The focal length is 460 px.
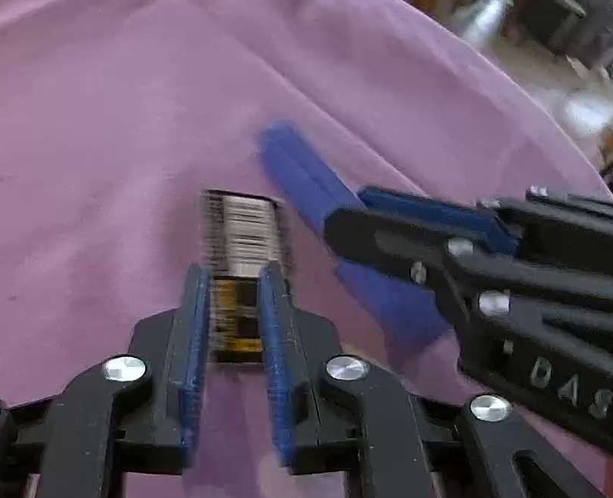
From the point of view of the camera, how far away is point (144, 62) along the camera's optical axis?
0.584 feet

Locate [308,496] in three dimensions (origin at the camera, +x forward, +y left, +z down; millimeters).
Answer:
(126, -3, 74)

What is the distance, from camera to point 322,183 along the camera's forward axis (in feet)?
0.539

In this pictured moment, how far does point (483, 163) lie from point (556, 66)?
3073 millimetres

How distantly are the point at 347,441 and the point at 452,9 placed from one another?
2.702 m

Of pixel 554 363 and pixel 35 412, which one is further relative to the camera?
pixel 554 363

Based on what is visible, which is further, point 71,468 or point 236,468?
point 236,468

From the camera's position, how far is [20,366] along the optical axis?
108mm

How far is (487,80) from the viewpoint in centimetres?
29.0

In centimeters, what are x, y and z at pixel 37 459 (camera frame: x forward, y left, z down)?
(6.4, 4.3, 3.8)

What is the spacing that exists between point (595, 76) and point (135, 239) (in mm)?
3852

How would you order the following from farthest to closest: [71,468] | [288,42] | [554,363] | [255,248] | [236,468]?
[288,42] → [255,248] → [236,468] → [554,363] → [71,468]

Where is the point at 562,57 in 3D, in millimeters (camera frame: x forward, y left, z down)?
(2736, -1871, -1228)

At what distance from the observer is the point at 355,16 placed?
259mm

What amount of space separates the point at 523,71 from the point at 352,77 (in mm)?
2513

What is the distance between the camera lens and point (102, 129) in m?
0.155

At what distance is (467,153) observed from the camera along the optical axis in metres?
0.240

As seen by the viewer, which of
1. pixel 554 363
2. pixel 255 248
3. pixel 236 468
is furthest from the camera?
pixel 255 248

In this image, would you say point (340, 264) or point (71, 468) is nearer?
point (71, 468)

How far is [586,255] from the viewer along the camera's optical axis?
0.450 feet

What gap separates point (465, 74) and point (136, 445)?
29.0 cm

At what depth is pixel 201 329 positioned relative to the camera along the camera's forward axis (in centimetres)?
9.6

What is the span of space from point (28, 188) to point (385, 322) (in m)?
0.129
